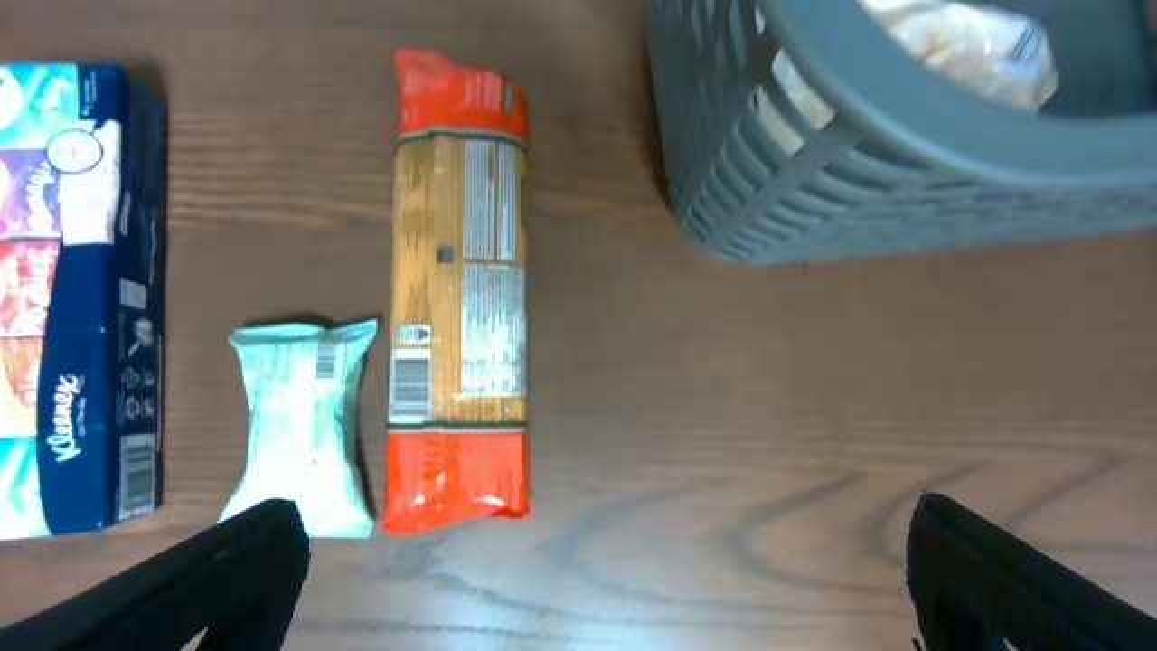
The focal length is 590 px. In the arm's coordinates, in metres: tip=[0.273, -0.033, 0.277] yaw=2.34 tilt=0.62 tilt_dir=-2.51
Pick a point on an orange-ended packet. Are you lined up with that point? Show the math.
Orange-ended packet: pixel (456, 434)
Where the gripper would land if lowered vertically: (537, 448)
Offset right in the picture: about -0.048 m
Offset up in the picture: about 0.009 m
Picture right, in the arm's axes = (cos(yaw), sin(yaw)) = (cos(2.34), sin(2.34)) = (-0.696, 0.718)
Picture up, in the arm's axes = (-sin(yaw), cos(yaw)) = (-0.718, -0.696)
Move = offset right * picture right + offset up * picture up = -0.048 * (-0.696, 0.718) + 0.009 * (-0.718, -0.696) = (0.027, -0.041) m
New position = tip + move = (0.273, -0.033) + (0.027, -0.041) = (0.300, -0.074) m
Length of the move = sqrt(0.027^2 + (-0.041)^2) = 0.049 m
Lined up (within 0.02 m)? 0.049 >= 0.02, so no
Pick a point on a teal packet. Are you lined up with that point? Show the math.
Teal packet: pixel (302, 358)
Where the gripper would land if lowered vertically: (537, 448)
Offset right in the picture: about -0.139 m
Offset up in the picture: about 0.052 m
Picture right, in the arm's axes = (cos(yaw), sin(yaw)) = (cos(2.34), sin(2.34)) = (-0.696, 0.718)
Picture up, in the arm's axes = (-sin(yaw), cos(yaw)) = (-0.718, -0.696)
Move = offset right * picture right + offset up * picture up = -0.139 * (-0.696, 0.718) + 0.052 * (-0.718, -0.696) = (0.059, -0.136) m
New position = tip + move = (0.273, -0.033) + (0.059, -0.136) = (0.332, -0.169) m
Length of the move = sqrt(0.059^2 + (-0.136)^2) = 0.148 m
Lined up (within 0.02 m)? 0.148 >= 0.02, so no
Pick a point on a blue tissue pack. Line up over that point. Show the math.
Blue tissue pack: pixel (82, 118)
Where the gripper would land if lowered vertically: (537, 448)
Offset right in the picture: about -0.262 m
Offset up in the picture: about 0.184 m
Picture right, in the arm's axes = (cos(yaw), sin(yaw)) = (cos(2.34), sin(2.34)) = (-0.696, 0.718)
Picture up, in the arm's axes = (-sin(yaw), cos(yaw)) = (-0.718, -0.696)
Move = offset right * picture right + offset up * picture up = -0.262 * (-0.696, 0.718) + 0.184 * (-0.718, -0.696) = (0.050, -0.316) m
New position = tip + move = (0.273, -0.033) + (0.050, -0.316) = (0.323, -0.349) m
Length of the move = sqrt(0.050^2 + (-0.316)^2) = 0.320 m
Lined up before moving (within 0.02 m)? 0.320 >= 0.02, so no
